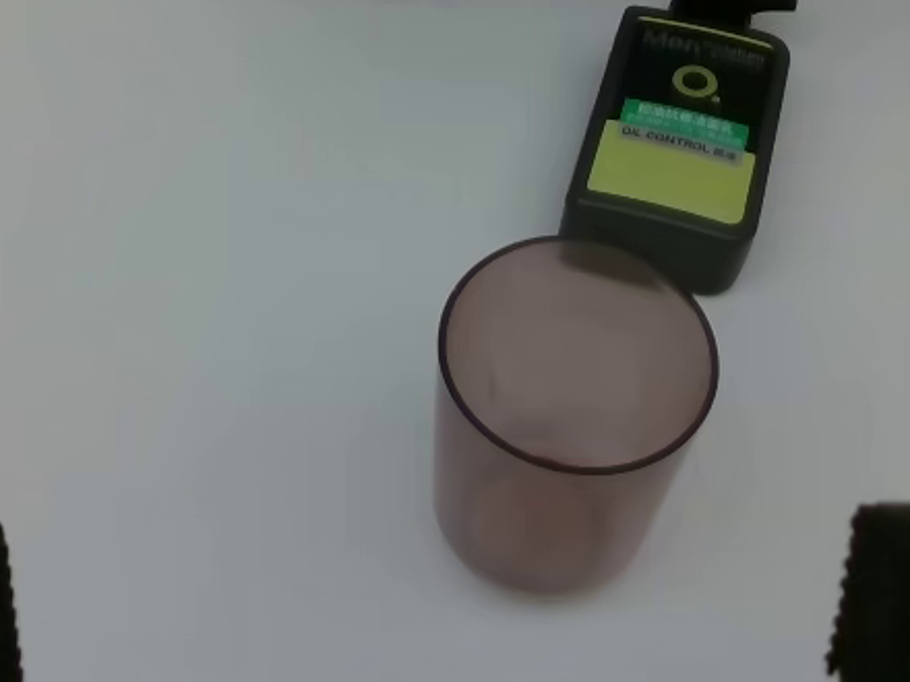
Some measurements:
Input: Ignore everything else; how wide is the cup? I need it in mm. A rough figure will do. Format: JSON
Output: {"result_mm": 63}
